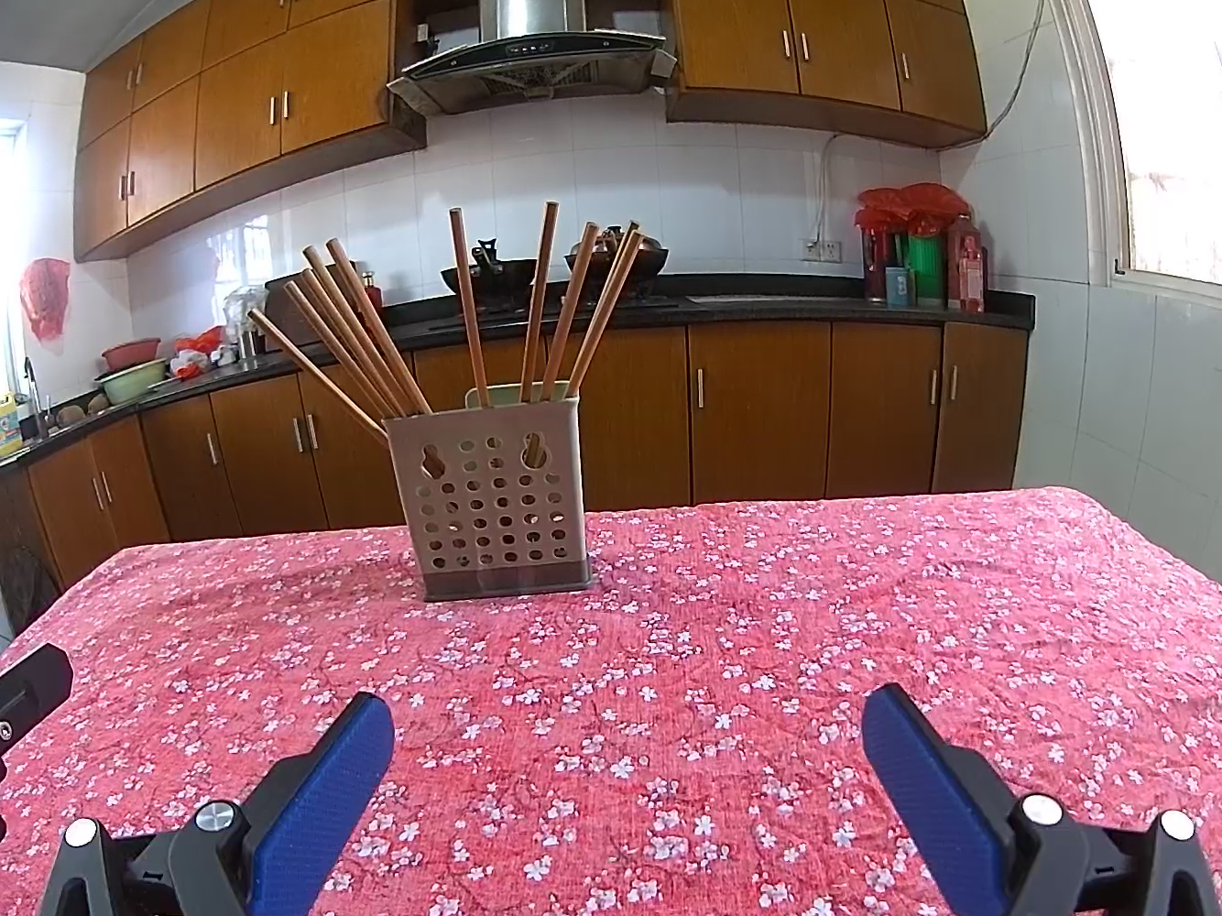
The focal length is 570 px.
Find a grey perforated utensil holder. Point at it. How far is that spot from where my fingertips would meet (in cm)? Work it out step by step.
Where the fingertips would meet: at (633, 687), depth ≈ 12.9 cm
Grey perforated utensil holder: at (495, 525), depth ≈ 39.8 cm
Ahead = object depth - fingertip depth = 39.8 - 12.9 = 26.9 cm
Right of the fingertips ≈ -9.7 cm
Down from the fingertips ≈ -4.1 cm
Total distance = √(ahead² + right² + down²) = √(26.9² + (-9.7)² + (-4.1)²) = 28.9 cm
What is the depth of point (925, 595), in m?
0.39
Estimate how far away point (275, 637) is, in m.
0.37
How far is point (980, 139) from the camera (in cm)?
141.7
